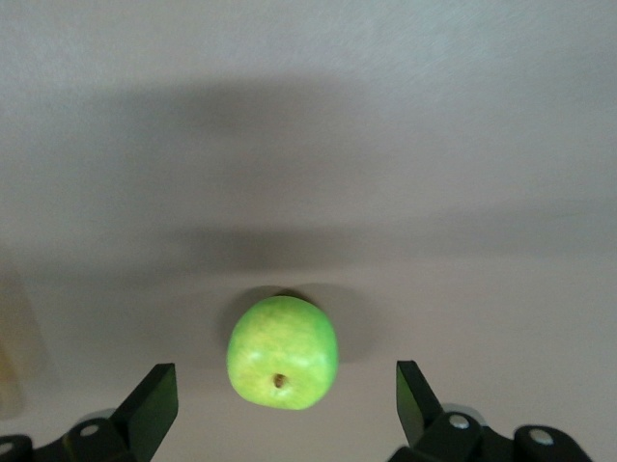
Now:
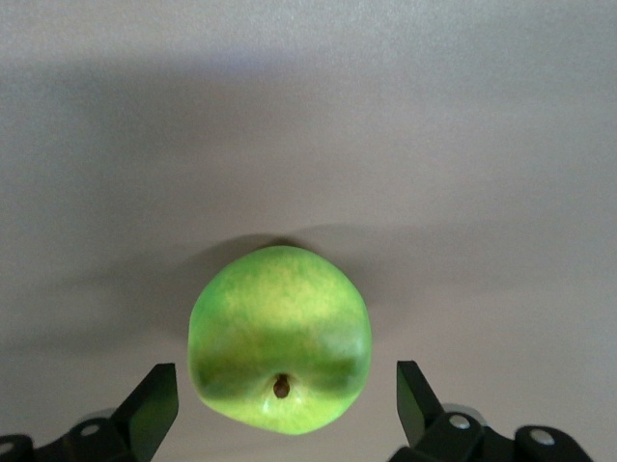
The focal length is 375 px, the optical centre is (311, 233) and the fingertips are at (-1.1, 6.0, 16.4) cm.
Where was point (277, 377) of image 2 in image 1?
[275, 376]
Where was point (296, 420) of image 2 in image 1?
[294, 399]
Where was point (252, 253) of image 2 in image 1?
[265, 300]
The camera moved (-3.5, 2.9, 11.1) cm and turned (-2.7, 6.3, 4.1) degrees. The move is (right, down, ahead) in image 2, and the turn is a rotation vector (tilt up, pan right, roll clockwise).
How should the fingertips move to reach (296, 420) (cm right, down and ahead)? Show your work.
Same point in image 1: (294, 399)
Lens distortion: small
Corrected for the turn = (294, 399) rotated by (2.7, -6.3, -4.1) degrees = (264, 382)
Shift in y = 382 - 420 = -38 px
Pixels from centre = 382 - 233 = 149 px
Depth = (focal length · move down - pixels from centre · move ahead) / shift = (375 · 2.9 - 149 · 11.1) / (-38) = (1087.5 - 1653.9) / (-38) = -566.4 / (-38) = 14.9 cm
Right of the camera = (x - centre x) · depth / focal length = (296 - 311) · 14.9 / 375 = -0.6 cm
Down from the camera = (y - centre y) · depth / focal length = (420 - 233) · 14.9 / 375 = 7.4 cm
From the fingertips = (right, down, depth) - fingertips = (-0.6, 7.4, 14.9) - (-1.1, 6.0, 16.4) = (0.5, 1.4, -1.5) cm
Would closing now pinch that exact spot? maybe
